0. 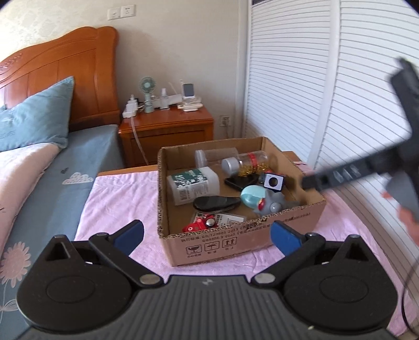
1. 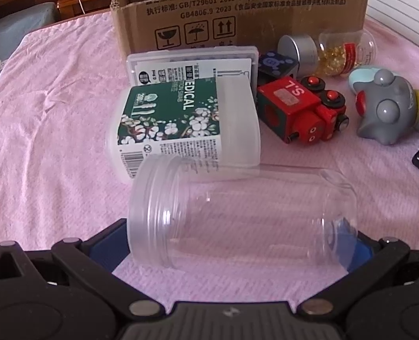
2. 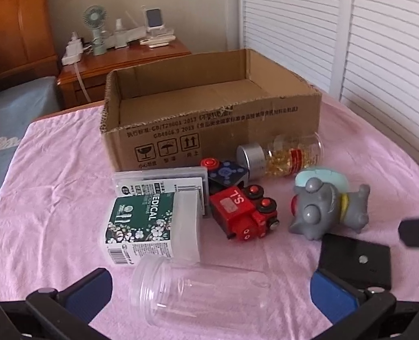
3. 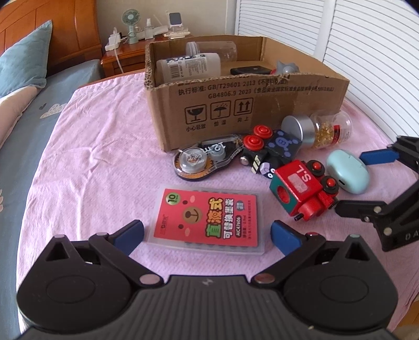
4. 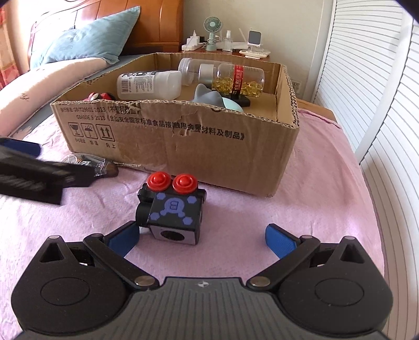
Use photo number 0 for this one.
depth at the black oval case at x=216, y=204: 32.0 centimeters
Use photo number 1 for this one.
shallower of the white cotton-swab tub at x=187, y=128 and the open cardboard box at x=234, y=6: the white cotton-swab tub
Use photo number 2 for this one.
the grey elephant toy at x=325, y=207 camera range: 24.7 centimeters
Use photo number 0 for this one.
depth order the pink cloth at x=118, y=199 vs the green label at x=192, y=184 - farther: the pink cloth
